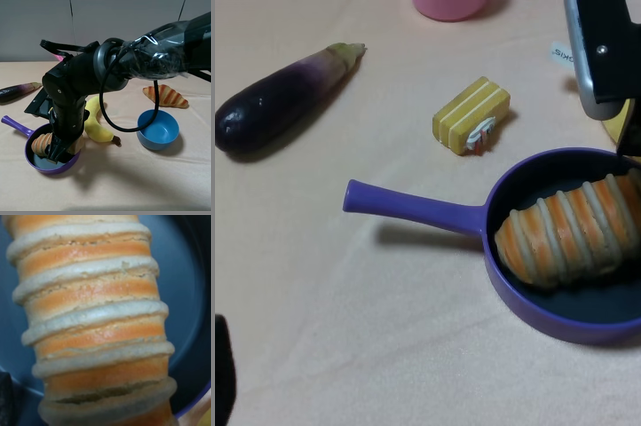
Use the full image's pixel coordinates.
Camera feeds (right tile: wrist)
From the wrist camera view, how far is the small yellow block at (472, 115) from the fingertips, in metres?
0.323 metres
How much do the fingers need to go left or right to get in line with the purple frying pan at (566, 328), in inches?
right by 3.7 inches
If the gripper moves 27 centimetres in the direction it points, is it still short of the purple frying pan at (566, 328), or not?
no
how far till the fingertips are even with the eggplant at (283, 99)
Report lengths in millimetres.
348 millimetres
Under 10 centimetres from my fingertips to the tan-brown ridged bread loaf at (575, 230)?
no
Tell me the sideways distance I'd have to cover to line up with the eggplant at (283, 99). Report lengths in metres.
left by 0.136 metres
